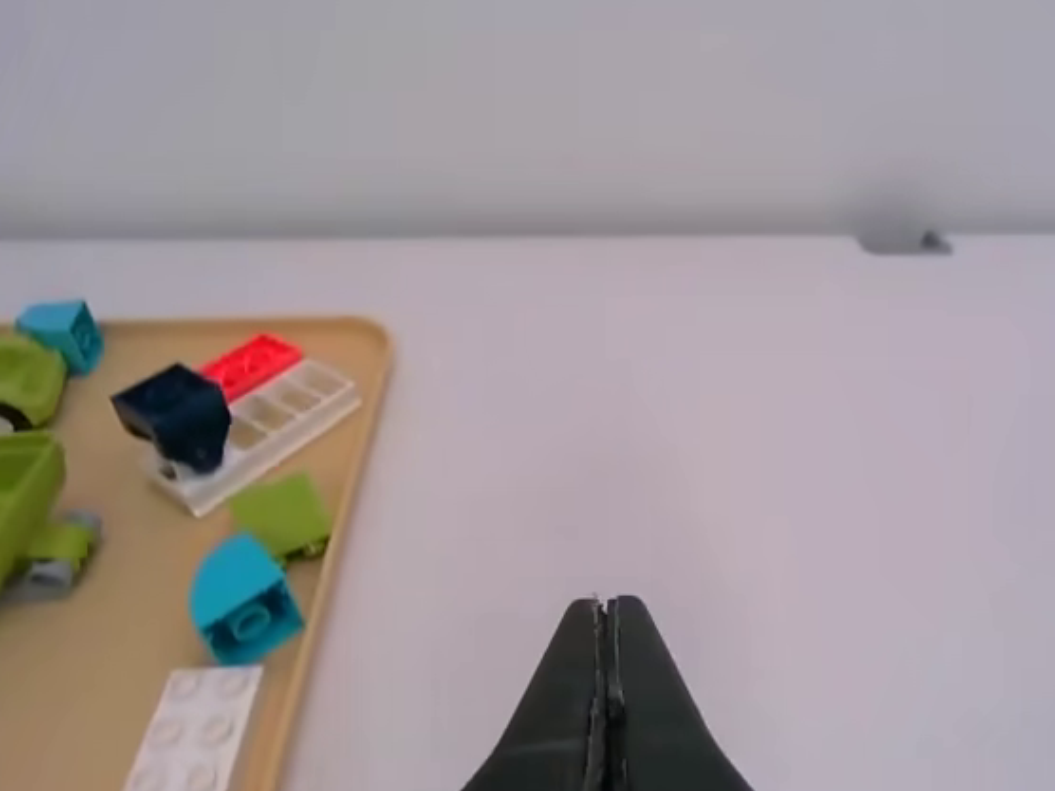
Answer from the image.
(1) Using depth, how far is the car seen at (19, 374) from the block seen at (61, 325)?
[1] 36 millimeters [2] 18 millimeters
Solution: 1
(2) From where this photo was taken, how far away is the car seen at (19, 374)?
[1] 367 millimeters [2] 714 millimeters [3] 1389 millimeters [4] 188 millimeters
Solution: 1
(3) What's the range from the camera to the block seen at (61, 325)?
[1] 1856 millimeters [2] 391 millimeters [3] 4045 millimeters [4] 851 millimeters
Solution: 2
(4) Exceeds 66 millimeters in width: the block seen at (61, 325)?
[1] Yes [2] No
Solution: 2
